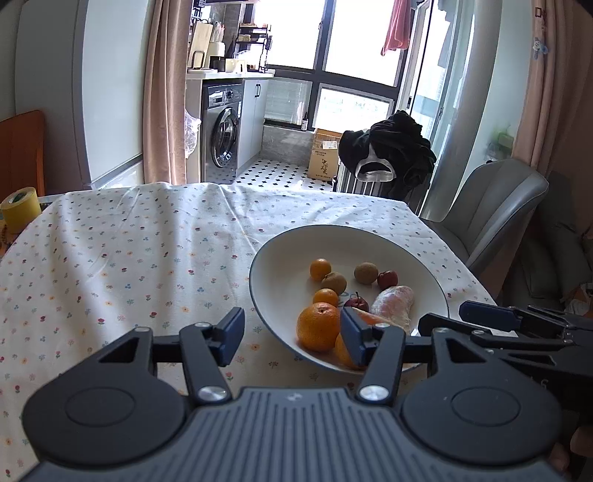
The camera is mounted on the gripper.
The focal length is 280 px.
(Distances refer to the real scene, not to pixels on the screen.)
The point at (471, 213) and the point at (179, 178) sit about 54 inches from each other.
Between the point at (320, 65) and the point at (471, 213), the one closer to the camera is the point at (471, 213).
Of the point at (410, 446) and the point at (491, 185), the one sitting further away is the point at (491, 185).
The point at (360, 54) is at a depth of 83 inches.
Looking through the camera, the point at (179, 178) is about 49 inches away.
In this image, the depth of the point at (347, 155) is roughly 46 inches.
